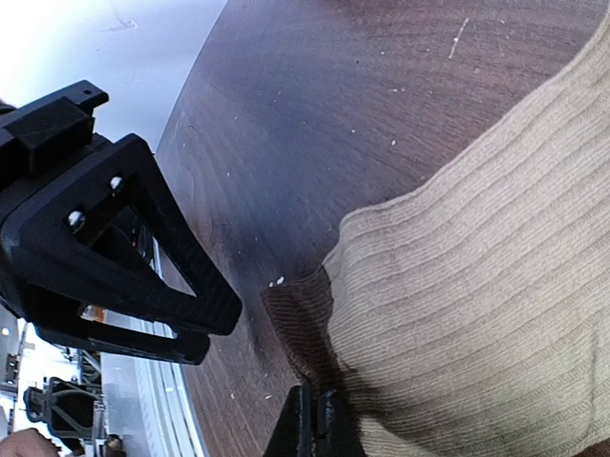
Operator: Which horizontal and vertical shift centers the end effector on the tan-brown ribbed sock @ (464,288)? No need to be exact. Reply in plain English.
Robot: Approximately 4cm to the right and 4cm up.
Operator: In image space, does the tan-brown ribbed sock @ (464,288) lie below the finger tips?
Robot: No.
